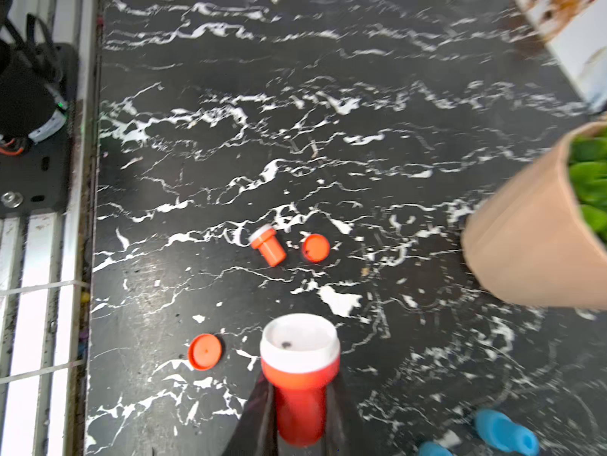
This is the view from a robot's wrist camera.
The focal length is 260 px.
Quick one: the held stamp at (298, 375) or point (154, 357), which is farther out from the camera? Point (154, 357).
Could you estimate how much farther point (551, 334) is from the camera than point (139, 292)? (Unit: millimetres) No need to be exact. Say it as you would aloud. Forty-four millimetres.
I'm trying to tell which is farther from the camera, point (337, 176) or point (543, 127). Point (543, 127).
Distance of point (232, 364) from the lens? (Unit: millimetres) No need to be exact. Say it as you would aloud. Two hundred seventeen millimetres.
